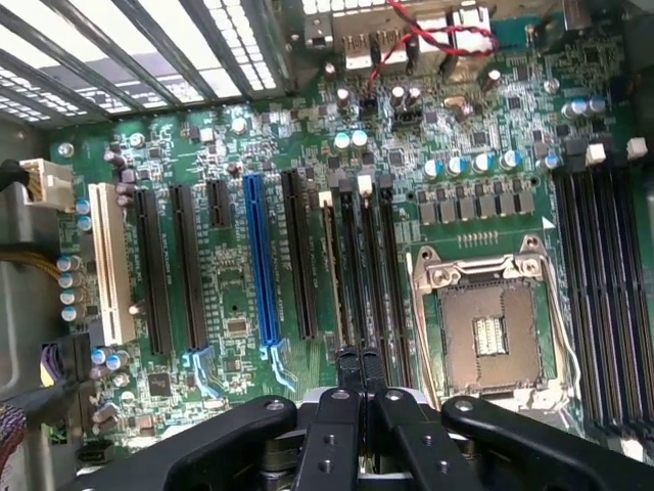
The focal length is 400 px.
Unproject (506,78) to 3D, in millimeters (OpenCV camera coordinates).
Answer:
(97, -93, 215)

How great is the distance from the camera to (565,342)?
0.206 metres

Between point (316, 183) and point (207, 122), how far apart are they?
7.0cm

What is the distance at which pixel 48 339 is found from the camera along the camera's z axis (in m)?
0.217

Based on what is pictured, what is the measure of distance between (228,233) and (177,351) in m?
0.071

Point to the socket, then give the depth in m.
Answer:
(488, 329), 0.213 m

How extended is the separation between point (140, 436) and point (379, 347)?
0.468 ft

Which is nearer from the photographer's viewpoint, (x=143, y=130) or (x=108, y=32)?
(x=108, y=32)

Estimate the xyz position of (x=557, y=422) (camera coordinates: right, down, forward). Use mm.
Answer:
(120, 90, 207)

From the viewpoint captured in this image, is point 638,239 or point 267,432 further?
point 638,239

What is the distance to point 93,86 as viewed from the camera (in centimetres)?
18.7

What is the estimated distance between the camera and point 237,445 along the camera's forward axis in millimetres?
90

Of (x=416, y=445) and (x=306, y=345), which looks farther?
(x=306, y=345)

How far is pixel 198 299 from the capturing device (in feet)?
0.720

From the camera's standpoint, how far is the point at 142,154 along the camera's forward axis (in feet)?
0.738

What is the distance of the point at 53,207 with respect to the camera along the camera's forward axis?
21.7 cm

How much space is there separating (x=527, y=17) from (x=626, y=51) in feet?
0.194

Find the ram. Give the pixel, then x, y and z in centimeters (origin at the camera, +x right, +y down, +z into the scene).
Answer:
[335, 276], at (0.5, 1.4, 21.6)

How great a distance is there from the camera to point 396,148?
0.218m
